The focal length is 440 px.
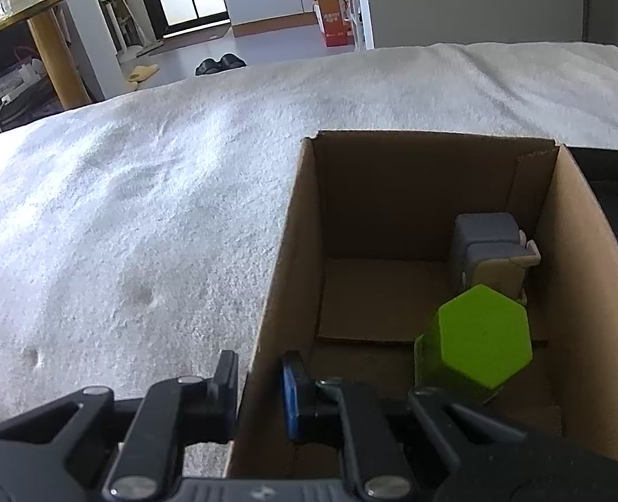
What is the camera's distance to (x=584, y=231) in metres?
0.169

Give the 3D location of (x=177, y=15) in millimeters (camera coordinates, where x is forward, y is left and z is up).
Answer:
(2656, 899, 1694)

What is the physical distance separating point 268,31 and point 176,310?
246.7cm

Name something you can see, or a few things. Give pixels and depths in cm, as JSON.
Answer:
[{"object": "rounded grey cube", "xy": [488, 242], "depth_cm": 21.3}, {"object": "matte green hexagonal block", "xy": [479, 347], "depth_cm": 16.5}, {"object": "corrugated cardboard box", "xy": [593, 242], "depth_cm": 16.1}, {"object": "nubbly white blanket", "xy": [63, 231], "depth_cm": 37.3}]

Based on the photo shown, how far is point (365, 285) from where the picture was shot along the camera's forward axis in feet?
0.824

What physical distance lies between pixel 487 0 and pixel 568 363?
1481mm

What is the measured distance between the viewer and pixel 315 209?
23.0 cm

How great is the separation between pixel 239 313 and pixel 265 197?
12.7cm

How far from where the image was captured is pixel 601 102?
41.1cm

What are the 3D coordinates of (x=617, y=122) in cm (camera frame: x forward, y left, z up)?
(37.6, -35.0, 14.1)

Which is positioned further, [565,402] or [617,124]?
[617,124]

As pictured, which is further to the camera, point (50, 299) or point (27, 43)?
point (27, 43)

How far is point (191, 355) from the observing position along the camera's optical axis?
24.0 cm

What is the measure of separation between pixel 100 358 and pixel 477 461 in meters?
0.250

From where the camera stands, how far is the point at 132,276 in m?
0.302

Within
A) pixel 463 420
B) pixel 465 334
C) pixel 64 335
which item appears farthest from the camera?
pixel 64 335

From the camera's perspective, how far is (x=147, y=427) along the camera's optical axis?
72mm

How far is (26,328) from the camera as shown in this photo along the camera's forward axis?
0.281m
